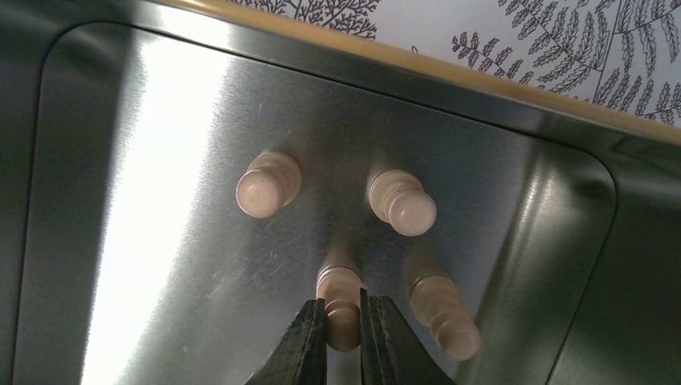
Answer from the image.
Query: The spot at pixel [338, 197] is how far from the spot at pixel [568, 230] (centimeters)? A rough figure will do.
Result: Best guess: 8 cm.
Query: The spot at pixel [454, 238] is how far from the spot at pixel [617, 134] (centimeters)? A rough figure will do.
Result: Best guess: 5 cm.
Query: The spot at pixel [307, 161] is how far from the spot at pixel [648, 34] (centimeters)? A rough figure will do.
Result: Best guess: 11 cm.
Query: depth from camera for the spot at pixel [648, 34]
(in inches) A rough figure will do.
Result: I'd estimate 4 in.
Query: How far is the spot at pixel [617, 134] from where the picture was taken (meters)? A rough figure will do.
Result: 0.10 m or so.
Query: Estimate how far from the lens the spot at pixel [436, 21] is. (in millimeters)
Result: Somewhere near 104 mm.
